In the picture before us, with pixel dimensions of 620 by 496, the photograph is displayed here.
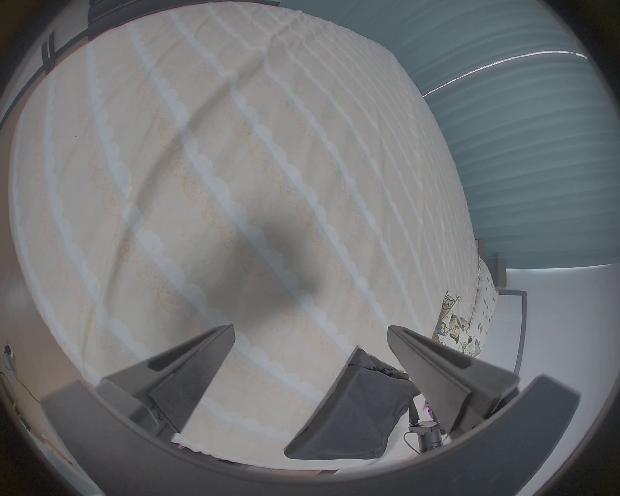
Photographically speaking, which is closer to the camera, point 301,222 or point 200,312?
point 200,312

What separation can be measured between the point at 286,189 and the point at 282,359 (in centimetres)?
18.4

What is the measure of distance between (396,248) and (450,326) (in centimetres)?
39.7

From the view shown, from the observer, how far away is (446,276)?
0.441 meters

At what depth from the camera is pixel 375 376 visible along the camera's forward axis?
0.707 ft

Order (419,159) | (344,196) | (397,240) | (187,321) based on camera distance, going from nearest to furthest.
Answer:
(187,321), (344,196), (397,240), (419,159)

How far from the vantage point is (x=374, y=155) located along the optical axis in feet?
0.848

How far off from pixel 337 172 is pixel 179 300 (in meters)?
0.228

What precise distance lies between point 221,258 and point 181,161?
0.098m

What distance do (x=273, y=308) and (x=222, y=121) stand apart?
0.659 ft

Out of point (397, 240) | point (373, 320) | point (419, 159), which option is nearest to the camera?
point (373, 320)

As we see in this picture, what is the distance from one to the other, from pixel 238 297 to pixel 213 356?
0.248 ft

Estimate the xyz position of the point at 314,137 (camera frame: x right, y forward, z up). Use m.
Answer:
(0.008, 0.195, 0.145)

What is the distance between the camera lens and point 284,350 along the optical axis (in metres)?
0.162

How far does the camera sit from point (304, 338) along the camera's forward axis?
176 millimetres

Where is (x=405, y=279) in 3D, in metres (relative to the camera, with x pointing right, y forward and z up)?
(0.184, 0.290, -0.060)

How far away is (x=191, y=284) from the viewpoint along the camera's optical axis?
0.122m

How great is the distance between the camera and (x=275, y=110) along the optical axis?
168 millimetres

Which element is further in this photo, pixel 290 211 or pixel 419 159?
pixel 419 159

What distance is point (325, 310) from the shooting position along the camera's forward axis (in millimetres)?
192

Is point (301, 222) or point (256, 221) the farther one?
point (301, 222)

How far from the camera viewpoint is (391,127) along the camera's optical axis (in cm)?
30.8

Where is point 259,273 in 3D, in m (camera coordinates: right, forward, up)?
(-0.047, 0.155, -0.024)
